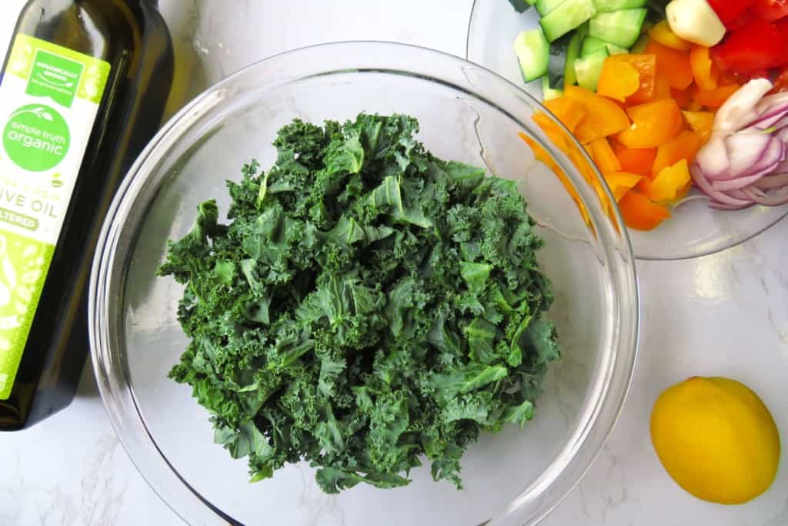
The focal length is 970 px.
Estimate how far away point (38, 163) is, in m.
0.457
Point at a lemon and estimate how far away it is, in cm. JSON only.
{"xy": [716, 439], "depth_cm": 47.3}
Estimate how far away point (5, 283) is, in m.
0.460
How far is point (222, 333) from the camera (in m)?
0.422
